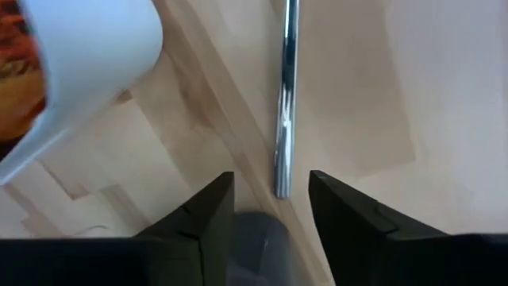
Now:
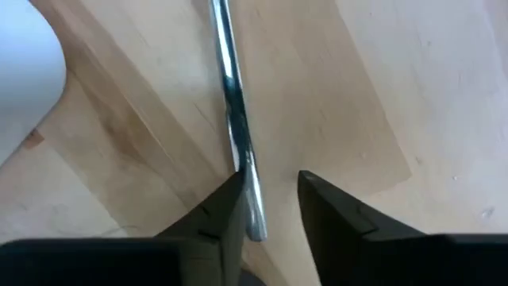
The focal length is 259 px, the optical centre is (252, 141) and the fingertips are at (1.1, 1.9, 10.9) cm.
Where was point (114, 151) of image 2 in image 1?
[186, 111]
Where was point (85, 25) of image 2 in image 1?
[183, 14]
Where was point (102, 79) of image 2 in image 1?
[188, 56]
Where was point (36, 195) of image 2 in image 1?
[119, 142]
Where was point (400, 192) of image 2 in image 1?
[403, 171]
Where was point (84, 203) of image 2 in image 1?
[155, 154]
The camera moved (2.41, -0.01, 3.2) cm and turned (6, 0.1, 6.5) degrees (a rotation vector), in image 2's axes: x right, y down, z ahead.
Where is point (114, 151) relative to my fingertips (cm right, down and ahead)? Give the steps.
Same point in image 1: (186, 111)
Lens distortion: small
With the camera's turn undone = (186, 111) rotated by (-6, -0.1, -6.5) degrees = (184, 146)
Shift in x = 184 - 114 = 70 px
Pixels from centre = 184 - 252 = -68 px
Depth = (focal length * move right - pixels from centre * move ahead) / shift = (259 * 2.41 - (-68) * 3.2) / 70 = (624.19 - (-217.6)) / 70 = 841.79 / 70 = 12.0 cm
Right of the camera = (x - centre x) * depth / focal length = (114 - 252) * 12.0 / 259 = -6.4 cm
Down from the camera = (y - centre y) * depth / focal length = (151 - 141) * 12.0 / 259 = 0.5 cm
Offset = (right, down, depth) - fingertips = (-6.4, 0.5, 12.0) - (1.1, 1.9, 10.9) = (-7.5, -1.4, 1.1) cm
Would closing now pinch that exact spot? no
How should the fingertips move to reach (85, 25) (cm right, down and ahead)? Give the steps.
Same point in image 1: (183, 14)
Lens distortion: small
With the camera's turn undone = (183, 14) rotated by (-6, -0.1, -6.5) degrees = (174, 54)
Shift in x = 174 - 85 = 89 px
Pixels from centre = 174 - 252 = -78 px
Depth = (focal length * move right - pixels from centre * move ahead) / shift = (259 * 2.41 - (-78) * 3.2) / 89 = (624.19 - (-249.6)) / 89 = 873.79 / 89 = 9.8 cm
Right of the camera = (x - centre x) * depth / focal length = (85 - 252) * 9.8 / 259 = -6.3 cm
Down from the camera = (y - centre y) * depth / focal length = (25 - 141) * 9.8 / 259 = -4.4 cm
Offset = (right, down, depth) - fingertips = (-6.3, -4.4, 9.8) - (1.1, 1.9, 10.9) = (-7.4, -6.3, -1.1) cm
Would closing now pinch that exact spot? no
